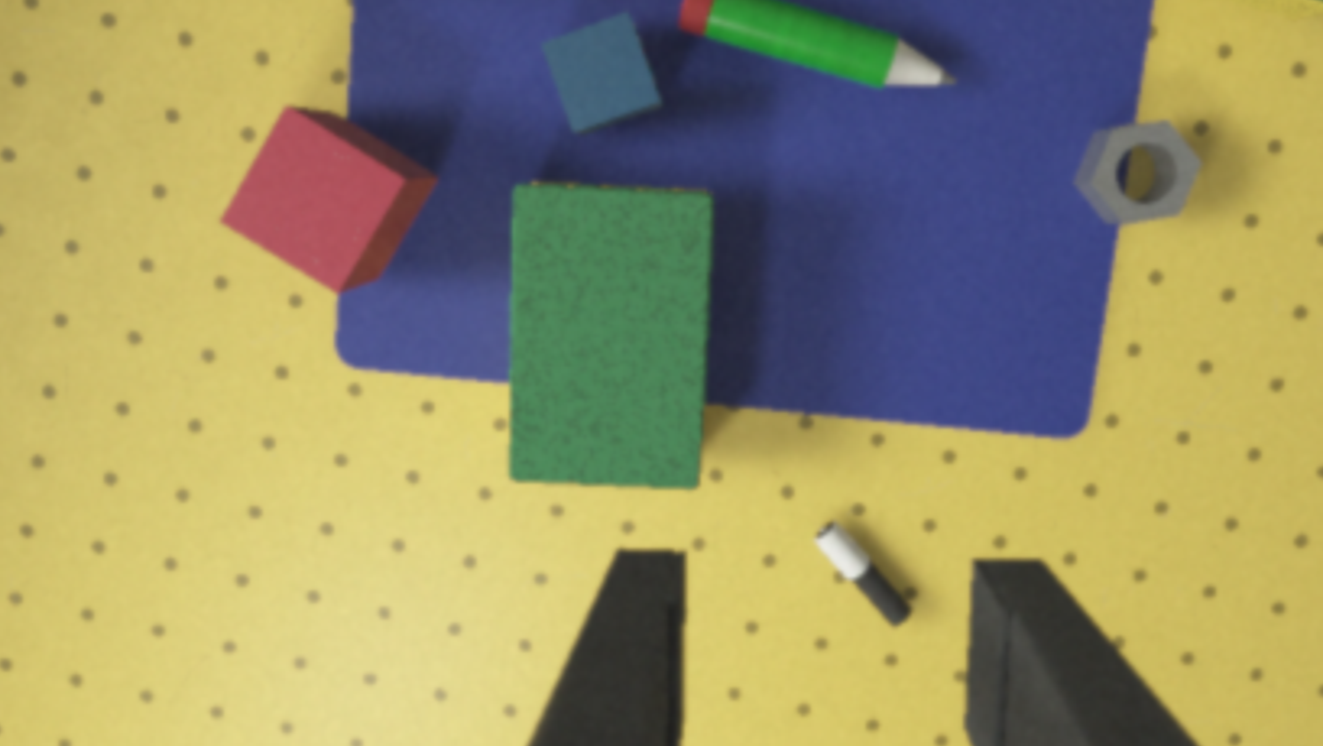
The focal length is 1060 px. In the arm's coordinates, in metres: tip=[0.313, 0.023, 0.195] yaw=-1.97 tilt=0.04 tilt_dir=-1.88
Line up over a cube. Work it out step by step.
Cube: pixel (601, 76)
Where the gripper would land: (744, 322)
Gap right in the image: about -0.047 m
Gap up in the image: about 0.083 m
Image right, in the arm's axes = (cos(yaw), sin(yaw)) = (cos(-1.97), sin(-1.97)) = (-0.389, -0.921)
Image up, in the arm's axes = (-sin(yaw), cos(yaw)) = (0.921, -0.389)
Move = gap right * image right + gap up * image up = -0.047 * (-0.389, -0.921) + 0.083 * (0.921, -0.389) = (0.095, 0.011) m
Goal = tip + move = (0.313, 0.023) + (0.095, 0.011) = (0.408, 0.034) m
Length of the move = sqrt(0.095^2 + 0.011^2) = 0.096 m
Already lined up (within 0.02 m)? 0.096 >= 0.02, so no
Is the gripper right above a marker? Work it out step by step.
Marker: pixel (802, 37)
Where the gripper would land: (744, 322)
Gap right in the image: about 0.017 m
Gap up in the image: about 0.097 m
Image right, in the arm's axes = (cos(yaw), sin(yaw)) = (cos(-1.97), sin(-1.97)) = (-0.389, -0.921)
Image up, in the arm's axes = (-sin(yaw), cos(yaw)) = (0.921, -0.389)
Move = gap right * image right + gap up * image up = 0.017 * (-0.389, -0.921) + 0.097 * (0.921, -0.389) = (0.083, -0.053) m
Goal = tip + move = (0.313, 0.023) + (0.083, -0.053) = (0.396, -0.030) m
Length of the move = sqrt(0.083^2 + (-0.053)^2) = 0.098 m
Lined up (within 0.02 m)? 0.098 >= 0.02, so no
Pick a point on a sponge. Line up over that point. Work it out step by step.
Sponge: pixel (607, 335)
Where the gripper would land: (744, 322)
Gap right in the image: about -0.045 m
Gap up in the image: about 0.001 m
Image right, in the arm's axes = (cos(yaw), sin(yaw)) = (cos(-1.97), sin(-1.97)) = (-0.389, -0.921)
Image up, in the arm's axes = (-sin(yaw), cos(yaw)) = (0.921, -0.389)
Move = gap right * image right + gap up * image up = -0.045 * (-0.389, -0.921) + 0.001 * (0.921, -0.389) = (0.018, 0.041) m
Goal = tip + move = (0.313, 0.023) + (0.018, 0.041) = (0.331, 0.064) m
Length of the move = sqrt(0.018^2 + 0.041^2) = 0.045 m
Already lined up (within 0.02 m)? 0.045 >= 0.02, so no
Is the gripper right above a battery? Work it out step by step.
Battery: pixel (864, 572)
Where the gripper would land: (744, 322)
Gap right in the image: about 0.044 m
Gap up in the image: about -0.089 m
Image right, in the arm's axes = (cos(yaw), sin(yaw)) = (cos(-1.97), sin(-1.97)) = (-0.389, -0.921)
Image up, in the arm's axes = (-sin(yaw), cos(yaw)) = (0.921, -0.389)
Move = gap right * image right + gap up * image up = 0.044 * (-0.389, -0.921) + (-0.089) * (0.921, -0.389) = (-0.099, -0.006) m
Goal = tip + move = (0.313, 0.023) + (-0.099, -0.006) = (0.214, 0.017) m
Length of the move = sqrt((-0.099)^2 + (-0.006)^2) = 0.099 m
Lined up (within 0.02 m)? 0.099 >= 0.02, so no
